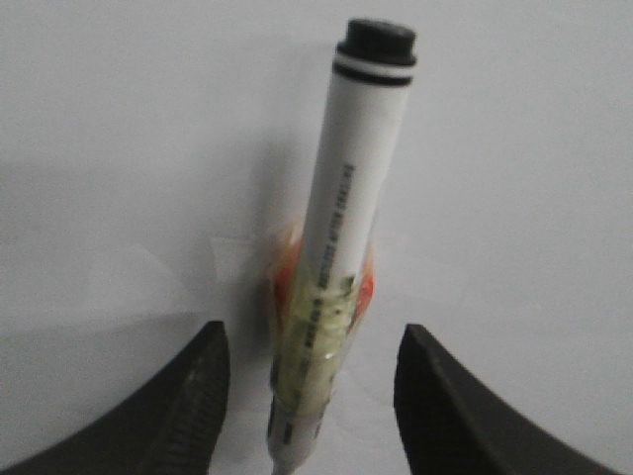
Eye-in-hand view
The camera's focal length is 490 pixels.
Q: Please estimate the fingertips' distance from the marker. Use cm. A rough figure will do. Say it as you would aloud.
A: Seven centimetres.
